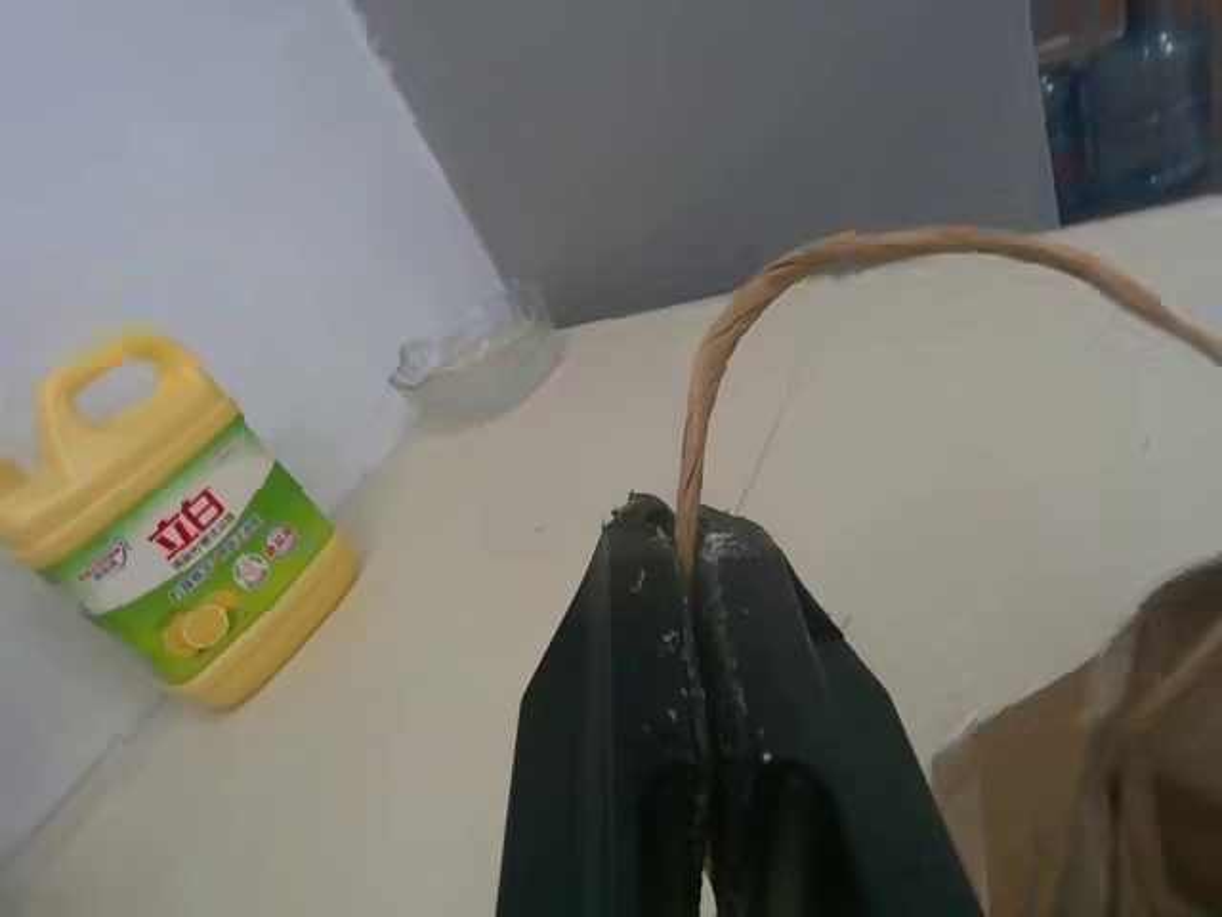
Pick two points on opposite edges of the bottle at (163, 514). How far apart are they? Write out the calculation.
Real span ≈ 22.5 cm
Edge pixels: (38, 395), (300, 643)
Span in pixels = √((300 - 38)² + (643 - 395)²) = 361 px
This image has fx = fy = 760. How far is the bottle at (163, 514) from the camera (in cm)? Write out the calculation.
Distance from the camera = focal length · real span / span in pixels = 760 · 22.5 / 361 = 47.4 cm
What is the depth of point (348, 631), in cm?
53.0
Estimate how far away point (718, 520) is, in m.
0.083
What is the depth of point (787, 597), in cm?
7.1
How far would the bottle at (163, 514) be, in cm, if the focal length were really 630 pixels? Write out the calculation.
Distance from the camera = focal length · real span / span in pixels = 630 · 22.5 / 361 = 39.3 cm
